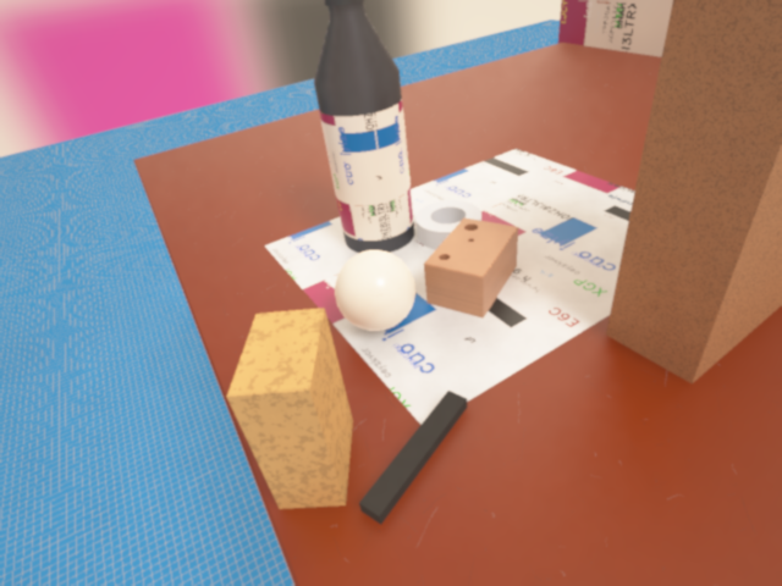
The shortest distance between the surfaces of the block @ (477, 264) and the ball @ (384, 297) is 1.1 centimetres.
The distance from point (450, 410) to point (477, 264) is 11.1 centimetres.
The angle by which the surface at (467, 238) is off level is 1°.
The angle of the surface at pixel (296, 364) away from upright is 90°.
